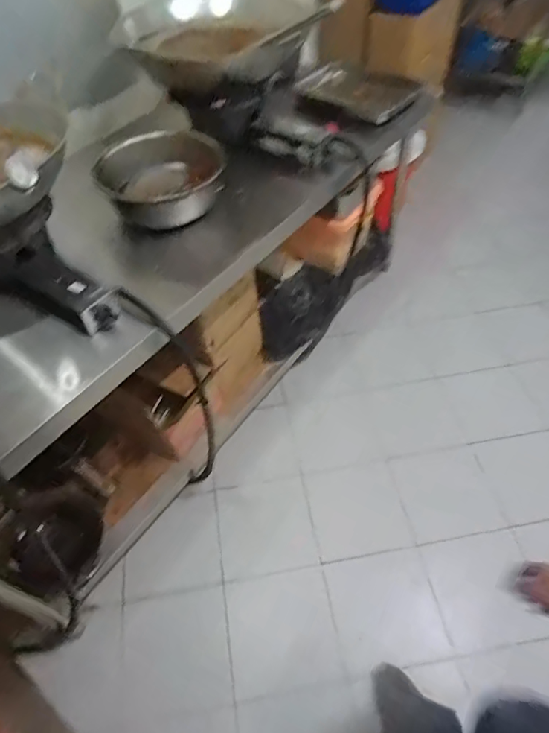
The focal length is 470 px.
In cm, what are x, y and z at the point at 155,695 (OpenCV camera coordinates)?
(-32.4, 89.8, 129.4)

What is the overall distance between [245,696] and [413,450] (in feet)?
3.155

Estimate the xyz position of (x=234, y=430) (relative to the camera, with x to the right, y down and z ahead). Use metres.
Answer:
(-0.139, 0.223, 1.657)

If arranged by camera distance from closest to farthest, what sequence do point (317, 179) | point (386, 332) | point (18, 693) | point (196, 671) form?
point (18, 693), point (196, 671), point (317, 179), point (386, 332)

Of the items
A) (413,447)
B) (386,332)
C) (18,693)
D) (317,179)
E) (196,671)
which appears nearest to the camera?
(18,693)

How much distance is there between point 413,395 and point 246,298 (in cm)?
77.9

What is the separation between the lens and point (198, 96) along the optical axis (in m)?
1.421

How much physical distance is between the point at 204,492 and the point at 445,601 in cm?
78.2

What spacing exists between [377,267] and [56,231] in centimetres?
134.3

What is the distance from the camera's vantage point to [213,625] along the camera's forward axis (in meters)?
1.391

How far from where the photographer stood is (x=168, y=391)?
1454 millimetres

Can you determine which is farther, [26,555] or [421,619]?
[421,619]

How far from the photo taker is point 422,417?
183.1cm

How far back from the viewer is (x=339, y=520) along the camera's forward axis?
161.5 centimetres

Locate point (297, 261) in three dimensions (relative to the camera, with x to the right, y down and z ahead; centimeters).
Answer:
(9.7, -43.8, 197.0)

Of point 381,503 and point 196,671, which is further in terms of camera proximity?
point 381,503

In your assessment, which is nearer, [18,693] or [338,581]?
[18,693]

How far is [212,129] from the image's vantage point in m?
1.535

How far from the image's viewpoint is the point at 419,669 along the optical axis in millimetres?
1288

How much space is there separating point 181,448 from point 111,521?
0.288 meters

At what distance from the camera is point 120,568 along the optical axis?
1.387 metres

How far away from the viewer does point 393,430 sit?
181.1 centimetres

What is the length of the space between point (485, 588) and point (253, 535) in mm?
695
